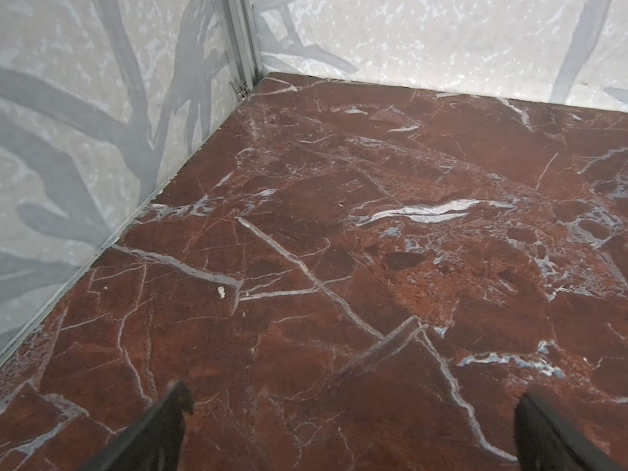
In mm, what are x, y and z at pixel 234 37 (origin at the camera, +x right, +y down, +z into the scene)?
(-96, -230, 423)

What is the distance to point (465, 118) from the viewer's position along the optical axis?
0.329m

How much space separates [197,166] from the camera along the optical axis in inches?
12.39

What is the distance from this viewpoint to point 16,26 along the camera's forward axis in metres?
0.241

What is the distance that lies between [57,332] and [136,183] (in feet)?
0.546

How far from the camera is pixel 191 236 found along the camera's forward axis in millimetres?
261

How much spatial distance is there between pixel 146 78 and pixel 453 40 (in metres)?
0.328

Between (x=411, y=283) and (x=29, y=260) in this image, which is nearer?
(x=411, y=283)

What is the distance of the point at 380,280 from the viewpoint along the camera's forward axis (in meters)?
0.220

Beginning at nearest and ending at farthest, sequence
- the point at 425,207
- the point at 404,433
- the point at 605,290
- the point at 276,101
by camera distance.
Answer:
the point at 404,433 < the point at 605,290 < the point at 425,207 < the point at 276,101

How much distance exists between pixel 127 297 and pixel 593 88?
1.591 ft

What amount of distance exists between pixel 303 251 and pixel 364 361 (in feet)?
0.277

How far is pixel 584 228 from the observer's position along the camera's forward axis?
0.228 metres

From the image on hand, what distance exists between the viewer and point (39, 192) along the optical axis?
0.905 ft

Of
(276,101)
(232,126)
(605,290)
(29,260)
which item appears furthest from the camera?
(276,101)

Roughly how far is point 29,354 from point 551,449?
0.257m

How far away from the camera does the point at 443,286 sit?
0.212m

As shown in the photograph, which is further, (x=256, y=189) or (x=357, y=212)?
(x=256, y=189)

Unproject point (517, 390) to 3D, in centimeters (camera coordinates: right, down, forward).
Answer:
(10.6, 7.5, 16.8)

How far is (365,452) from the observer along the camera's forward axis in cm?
16.2

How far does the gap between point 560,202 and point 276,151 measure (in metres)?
0.244

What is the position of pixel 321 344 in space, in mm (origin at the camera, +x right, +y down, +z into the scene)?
(5, 58, 197)

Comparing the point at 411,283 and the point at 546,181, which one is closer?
the point at 411,283
